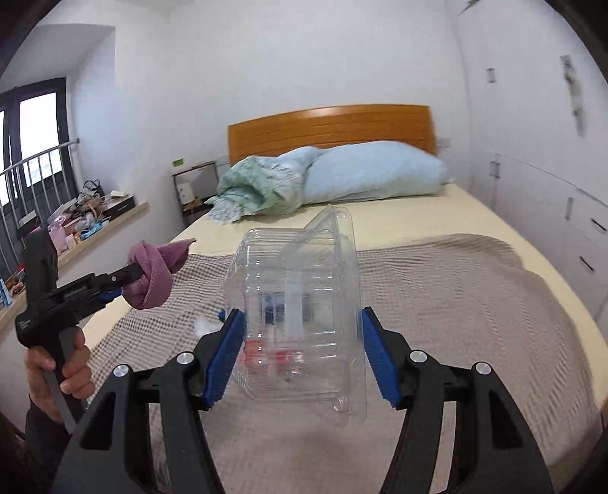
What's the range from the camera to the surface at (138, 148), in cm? Around 137.7 cm.
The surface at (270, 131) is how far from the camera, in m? Around 1.724 m.
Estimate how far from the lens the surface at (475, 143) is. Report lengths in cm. Around 147.4 cm.
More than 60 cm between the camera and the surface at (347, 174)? Yep.
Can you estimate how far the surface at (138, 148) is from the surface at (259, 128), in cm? Around 102.3 cm.
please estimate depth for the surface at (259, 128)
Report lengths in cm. Around 172.5 cm.
